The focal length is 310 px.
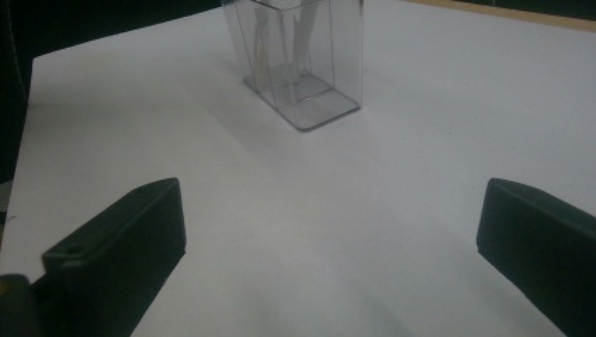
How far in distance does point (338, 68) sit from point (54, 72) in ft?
1.330

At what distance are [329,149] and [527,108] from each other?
5.88 inches

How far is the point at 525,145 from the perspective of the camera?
192mm

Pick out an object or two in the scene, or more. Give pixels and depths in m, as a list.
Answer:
- holder [309, 63]: 0.201 m

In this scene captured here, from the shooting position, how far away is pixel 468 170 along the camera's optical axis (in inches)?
7.12

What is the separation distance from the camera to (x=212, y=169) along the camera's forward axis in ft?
0.694

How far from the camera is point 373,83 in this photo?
27.6 cm

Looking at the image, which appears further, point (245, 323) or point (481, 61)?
point (481, 61)

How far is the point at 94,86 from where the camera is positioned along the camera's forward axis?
0.352m

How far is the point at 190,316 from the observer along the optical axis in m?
0.135

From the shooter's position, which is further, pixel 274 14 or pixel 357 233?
pixel 274 14

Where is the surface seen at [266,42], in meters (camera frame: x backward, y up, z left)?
(-0.211, 0.087, 0.022)

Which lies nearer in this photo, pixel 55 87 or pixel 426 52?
pixel 426 52

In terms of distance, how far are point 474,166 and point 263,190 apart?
128 millimetres

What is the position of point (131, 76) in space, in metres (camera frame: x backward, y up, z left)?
(-0.360, 0.109, 0.197)

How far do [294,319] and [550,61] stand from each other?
0.312 metres

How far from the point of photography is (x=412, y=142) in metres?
0.207

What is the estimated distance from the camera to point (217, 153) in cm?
22.4
